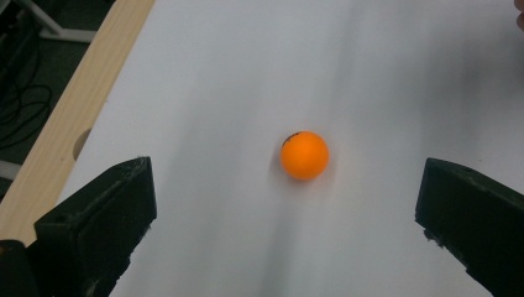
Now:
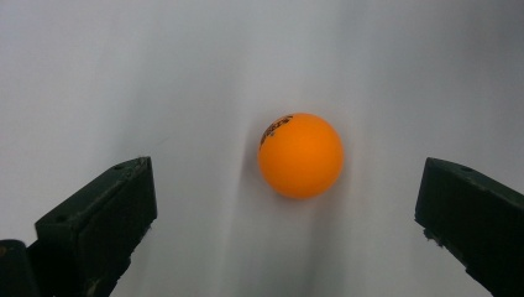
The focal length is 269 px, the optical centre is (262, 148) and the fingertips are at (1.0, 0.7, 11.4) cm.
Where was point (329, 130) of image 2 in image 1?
[321, 142]
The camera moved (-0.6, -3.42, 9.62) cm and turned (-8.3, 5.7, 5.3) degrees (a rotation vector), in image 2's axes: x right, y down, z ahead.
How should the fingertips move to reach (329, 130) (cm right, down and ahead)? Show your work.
In image 1: (321, 142)
Lens distortion: small
Without the rotation = (321, 142) rotated by (8.3, -5.7, -5.3) degrees = (292, 99)
Parallax in x = 292 − 329 = -37 px
Pixels from centre = 292 − 262 = 30 px
Depth = (focal length × move right − pixels from centre × move ahead) ÷ parallax = (269 × (-0.6) − 30 × 9.62) ÷ (-37) = (-161.4 − 288.6) ÷ (-37) = -450 ÷ (-37) = 12.2 cm
Right of the camera = (x − centre x) × depth ÷ focal length = (329 − 262) × 12.2 ÷ 269 = 3.0 cm
Down from the camera = (y − centre y) × depth ÷ focal length = (130 − 148) × 12.2 ÷ 269 = -0.8 cm
From the fingertips = (right, down, depth) − fingertips = (3.0, -0.8, 12.2) − (1.0, 0.7, 11.4) = (2.0, -1.5, 0.8) cm
Is that point where the fingertips would close? maybe
